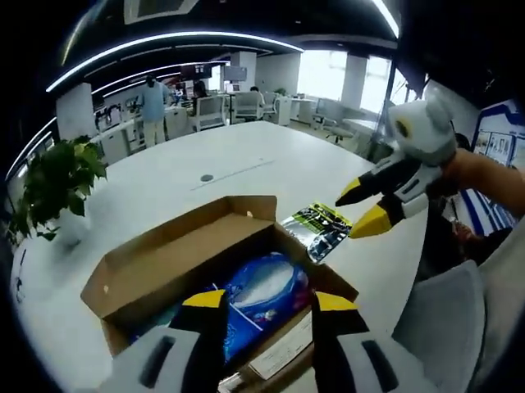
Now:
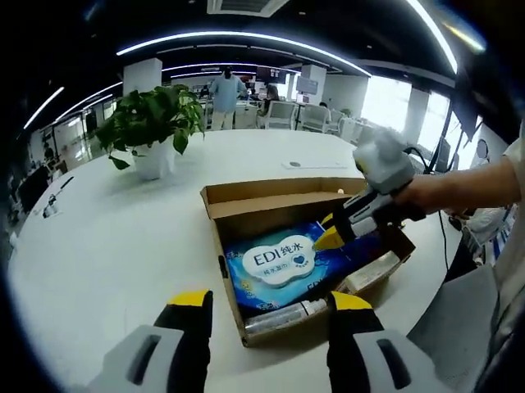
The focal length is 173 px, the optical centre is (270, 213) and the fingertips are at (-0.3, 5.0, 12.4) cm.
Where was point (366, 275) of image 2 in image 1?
[277, 356]
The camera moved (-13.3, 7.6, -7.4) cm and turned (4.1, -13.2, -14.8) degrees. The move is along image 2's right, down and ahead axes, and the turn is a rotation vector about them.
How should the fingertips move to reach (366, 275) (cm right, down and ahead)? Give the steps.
Same point in image 1: (277, 356)
Lens distortion: too large to triangulate
Depth by eye ≈ 19.9 cm
Right of the camera ≈ 13.0 cm
Down from the camera ≈ 8.4 cm
From the fingertips = (right, down, depth) - fingertips = (13.0, 8.4, 19.9) - (-0.3, 5.0, 12.4) = (13.3, 3.4, 7.5) cm
If I closed now, would that point be between the fingertips? no
